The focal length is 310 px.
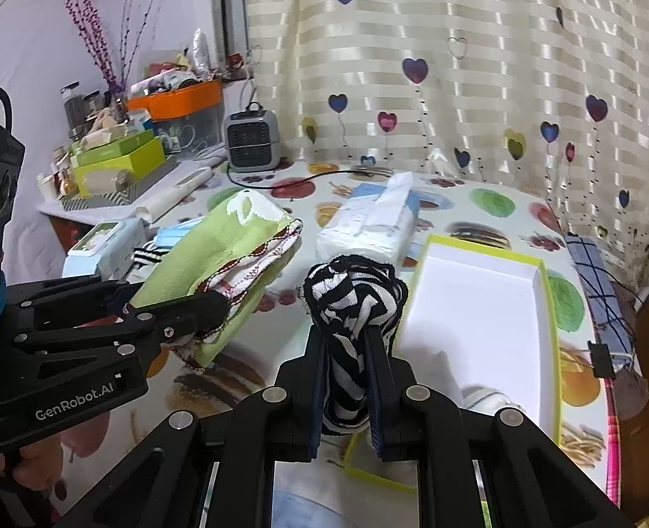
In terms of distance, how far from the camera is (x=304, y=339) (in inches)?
11.30

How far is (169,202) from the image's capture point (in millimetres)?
519

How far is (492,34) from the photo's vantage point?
42.9cm

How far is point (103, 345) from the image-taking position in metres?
0.093

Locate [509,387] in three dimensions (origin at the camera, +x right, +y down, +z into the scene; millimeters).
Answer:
(161, 110, 218)

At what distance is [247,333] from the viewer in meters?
0.296

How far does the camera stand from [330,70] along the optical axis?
23.52 inches

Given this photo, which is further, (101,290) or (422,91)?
(422,91)

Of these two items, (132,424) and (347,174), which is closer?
(132,424)

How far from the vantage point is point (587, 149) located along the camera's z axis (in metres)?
0.487

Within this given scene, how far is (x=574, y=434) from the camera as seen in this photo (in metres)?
0.164

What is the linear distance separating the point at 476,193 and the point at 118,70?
44.94 inches

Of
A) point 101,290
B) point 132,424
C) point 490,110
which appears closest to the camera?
point 101,290

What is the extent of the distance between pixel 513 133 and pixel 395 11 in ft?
1.269

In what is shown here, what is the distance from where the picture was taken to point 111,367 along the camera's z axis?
0.257 feet

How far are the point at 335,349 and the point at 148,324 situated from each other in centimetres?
7.6

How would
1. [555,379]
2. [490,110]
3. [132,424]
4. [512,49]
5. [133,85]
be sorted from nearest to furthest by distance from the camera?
[555,379] → [132,424] → [512,49] → [490,110] → [133,85]

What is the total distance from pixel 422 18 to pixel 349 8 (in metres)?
0.161

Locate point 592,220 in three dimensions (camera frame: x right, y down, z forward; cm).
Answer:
(70.3, -11.2, 57.0)

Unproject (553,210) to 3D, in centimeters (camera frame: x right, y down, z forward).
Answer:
(57.2, -13.2, 59.9)

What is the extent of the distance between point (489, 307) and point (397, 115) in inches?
20.47

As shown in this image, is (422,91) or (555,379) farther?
(422,91)

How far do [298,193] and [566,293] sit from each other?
454 millimetres
